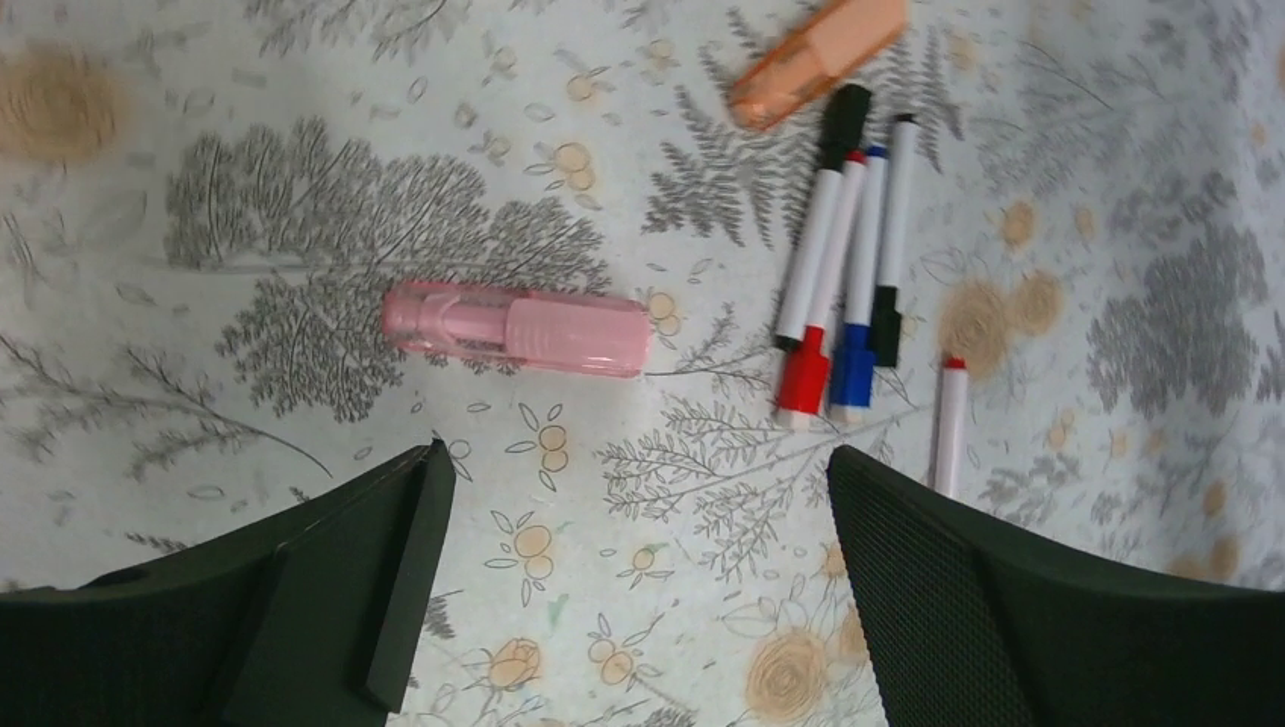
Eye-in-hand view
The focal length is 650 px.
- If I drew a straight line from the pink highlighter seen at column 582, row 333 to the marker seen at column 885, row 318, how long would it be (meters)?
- I get 0.126m.
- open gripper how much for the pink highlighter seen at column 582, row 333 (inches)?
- Around 0.9in across.
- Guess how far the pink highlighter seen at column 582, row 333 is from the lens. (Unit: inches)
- Around 8.4in.
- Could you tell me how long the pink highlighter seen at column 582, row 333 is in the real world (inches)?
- It's about 3.3in long.
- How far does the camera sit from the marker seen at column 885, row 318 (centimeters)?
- The camera is 26.0cm from the marker seen at column 885, row 318.
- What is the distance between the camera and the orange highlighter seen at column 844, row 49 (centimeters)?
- Looks like 24.3cm.
